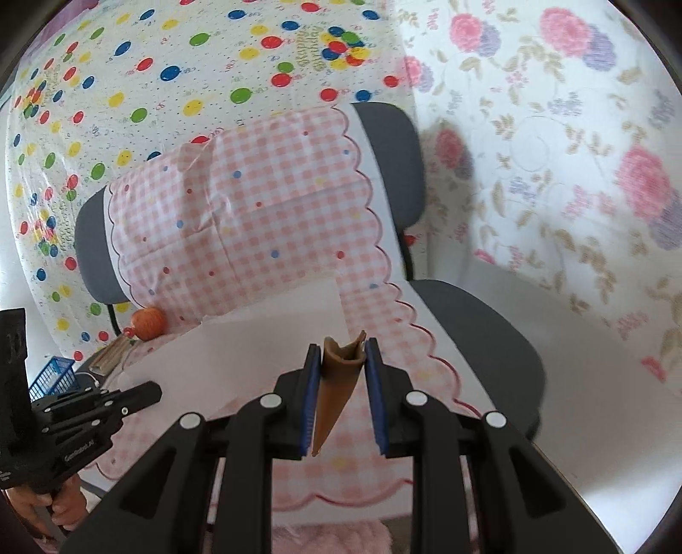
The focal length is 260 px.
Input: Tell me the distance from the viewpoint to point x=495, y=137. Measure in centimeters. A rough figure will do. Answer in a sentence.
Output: Point x=495, y=137 sits 42 centimeters from the camera.
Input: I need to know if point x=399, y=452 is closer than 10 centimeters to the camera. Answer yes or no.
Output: yes
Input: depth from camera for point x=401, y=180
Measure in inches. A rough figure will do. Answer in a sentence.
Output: The camera is separated from point x=401, y=180 by 17 inches.
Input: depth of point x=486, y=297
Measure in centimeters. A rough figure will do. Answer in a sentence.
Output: Point x=486, y=297 sits 61 centimeters from the camera.
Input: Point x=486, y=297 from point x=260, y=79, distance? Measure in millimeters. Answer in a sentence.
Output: Point x=260, y=79 lies at a distance from point x=486, y=297 of about 799 millimeters.
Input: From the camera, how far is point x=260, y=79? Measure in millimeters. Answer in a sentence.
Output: The range from the camera to point x=260, y=79 is 470 millimeters.
